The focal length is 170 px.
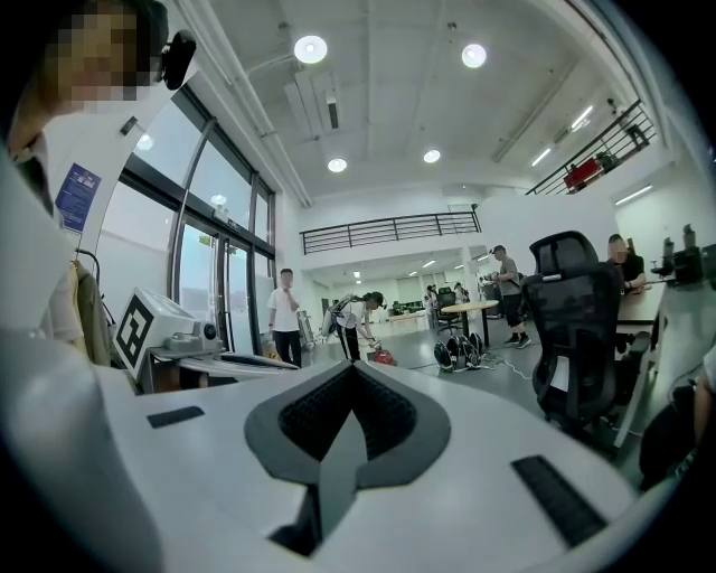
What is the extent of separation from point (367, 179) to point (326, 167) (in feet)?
5.094

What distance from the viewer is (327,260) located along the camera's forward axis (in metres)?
5.602

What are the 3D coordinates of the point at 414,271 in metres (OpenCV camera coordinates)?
(2.452, -0.352, 6.406)

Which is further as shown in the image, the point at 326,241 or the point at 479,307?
the point at 326,241

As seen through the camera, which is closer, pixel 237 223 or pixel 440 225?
pixel 237 223

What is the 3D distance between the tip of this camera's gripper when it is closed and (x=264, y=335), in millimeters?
4046

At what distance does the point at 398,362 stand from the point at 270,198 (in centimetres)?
545.2

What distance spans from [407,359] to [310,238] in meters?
4.864

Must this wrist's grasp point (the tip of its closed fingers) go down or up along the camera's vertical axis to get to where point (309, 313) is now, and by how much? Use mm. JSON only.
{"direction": "down", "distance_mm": 1091}

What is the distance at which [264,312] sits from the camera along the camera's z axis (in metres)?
3.636

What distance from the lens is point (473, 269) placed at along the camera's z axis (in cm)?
453.7

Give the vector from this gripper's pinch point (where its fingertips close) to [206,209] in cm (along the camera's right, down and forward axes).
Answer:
(-228.1, -116.2, 195.2)

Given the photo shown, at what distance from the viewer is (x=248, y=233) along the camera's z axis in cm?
318.9

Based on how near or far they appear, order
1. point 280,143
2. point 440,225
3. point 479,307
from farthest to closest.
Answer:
point 440,225
point 280,143
point 479,307

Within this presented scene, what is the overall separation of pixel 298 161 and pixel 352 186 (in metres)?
2.138

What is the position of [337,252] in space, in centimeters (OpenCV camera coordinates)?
(-49.5, -94.0, 561.5)

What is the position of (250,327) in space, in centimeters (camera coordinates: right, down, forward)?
(-201.5, 93.1, 299.3)

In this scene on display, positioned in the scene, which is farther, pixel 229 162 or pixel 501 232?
pixel 501 232

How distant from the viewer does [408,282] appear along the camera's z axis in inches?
251.23

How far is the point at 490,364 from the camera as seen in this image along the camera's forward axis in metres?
1.796

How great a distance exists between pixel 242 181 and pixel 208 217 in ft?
5.627

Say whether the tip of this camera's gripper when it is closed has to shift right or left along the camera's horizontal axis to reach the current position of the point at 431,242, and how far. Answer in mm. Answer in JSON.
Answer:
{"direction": "right", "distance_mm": 2691}

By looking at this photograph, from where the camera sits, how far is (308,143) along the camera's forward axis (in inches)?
159.98

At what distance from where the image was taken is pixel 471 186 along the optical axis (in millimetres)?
5529

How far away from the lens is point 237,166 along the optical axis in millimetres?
3000

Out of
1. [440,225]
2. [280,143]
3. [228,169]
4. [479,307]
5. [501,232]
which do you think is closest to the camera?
[479,307]

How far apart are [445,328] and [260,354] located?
448.1cm
